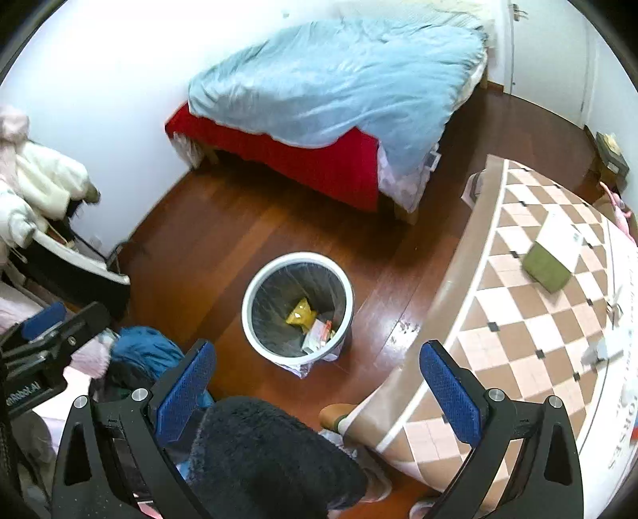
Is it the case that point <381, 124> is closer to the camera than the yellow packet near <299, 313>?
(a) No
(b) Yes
b
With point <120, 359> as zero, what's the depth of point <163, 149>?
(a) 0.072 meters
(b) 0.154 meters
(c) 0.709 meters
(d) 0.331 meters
c
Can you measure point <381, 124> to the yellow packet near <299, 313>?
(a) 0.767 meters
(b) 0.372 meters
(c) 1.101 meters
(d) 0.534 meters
d
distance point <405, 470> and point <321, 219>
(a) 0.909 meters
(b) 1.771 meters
a
